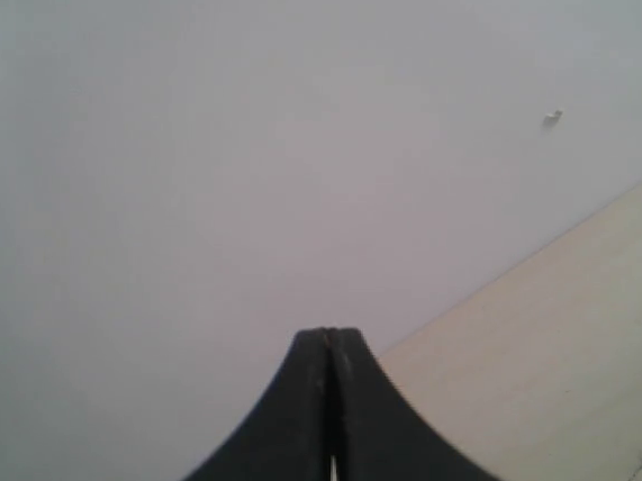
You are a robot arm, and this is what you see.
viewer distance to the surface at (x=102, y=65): 60.1 cm.
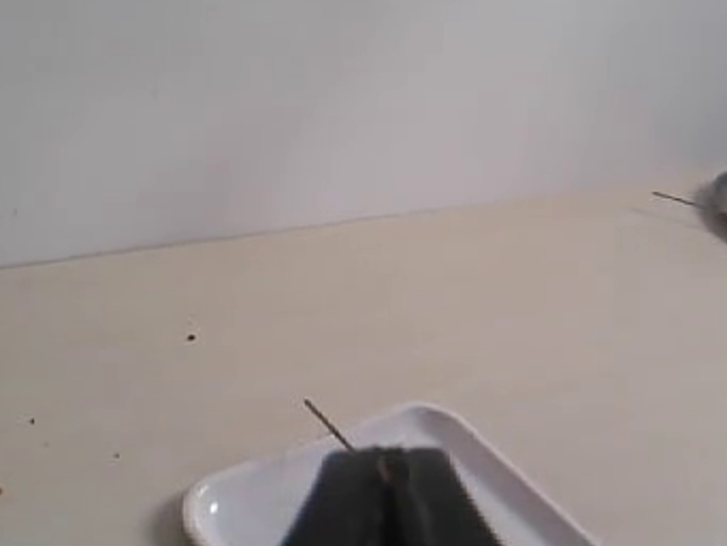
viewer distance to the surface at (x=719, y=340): 80.3 cm.
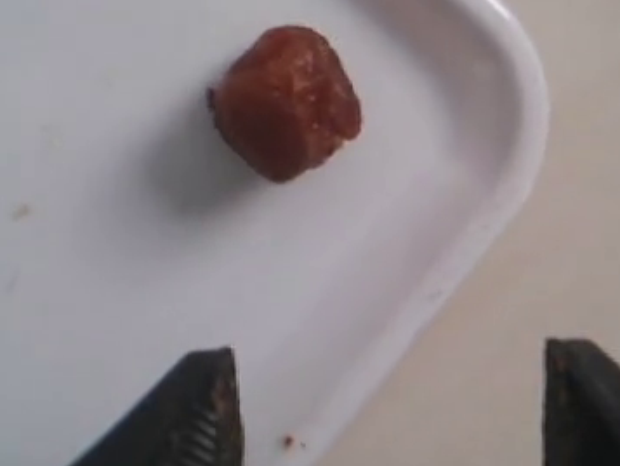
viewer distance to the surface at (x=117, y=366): 17.5 cm.
